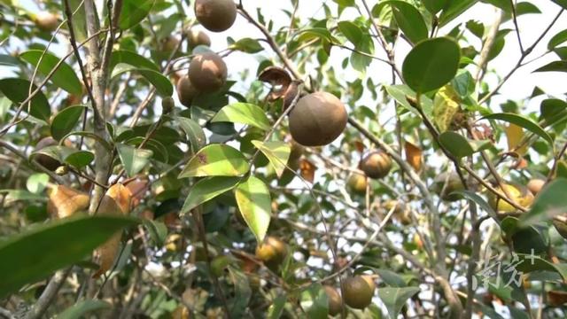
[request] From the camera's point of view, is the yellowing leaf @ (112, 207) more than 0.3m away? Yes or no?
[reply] yes
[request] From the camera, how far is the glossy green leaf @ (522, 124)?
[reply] around 53.2cm
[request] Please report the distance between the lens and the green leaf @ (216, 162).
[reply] around 51.5cm
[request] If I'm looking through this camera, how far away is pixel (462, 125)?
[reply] around 60.0cm
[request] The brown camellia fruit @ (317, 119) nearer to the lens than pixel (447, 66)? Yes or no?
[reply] no
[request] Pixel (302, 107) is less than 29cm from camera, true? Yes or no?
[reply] no
